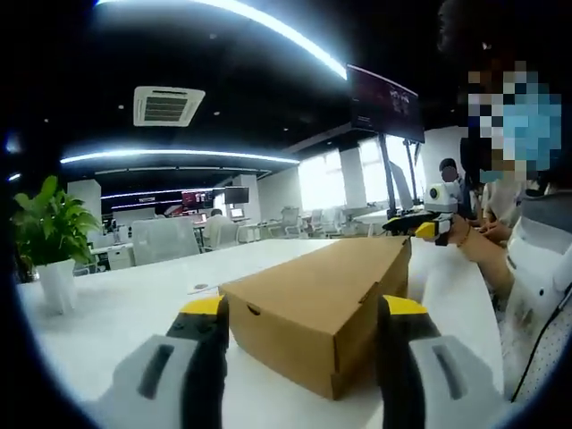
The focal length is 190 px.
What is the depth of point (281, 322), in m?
0.126
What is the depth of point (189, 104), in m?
1.816
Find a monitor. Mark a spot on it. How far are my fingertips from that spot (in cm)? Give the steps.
Where the fingertips would meet: pixel (295, 289), depth ≈ 12.4 cm
Monitor: pixel (235, 194), depth ≈ 367.8 cm
Forward = object depth - fingertip depth = 367.8 - 12.4 = 355.4 cm
Right of the fingertips ≈ -131.0 cm
Down from the fingertips ≈ -51.7 cm
Total distance = √(forward² + right² + down²) = √(355.4² + (-131.0)² + (-51.7)²) = 382.3 cm
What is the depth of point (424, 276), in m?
0.324
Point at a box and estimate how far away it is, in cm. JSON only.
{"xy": [302, 313], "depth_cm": 12.9}
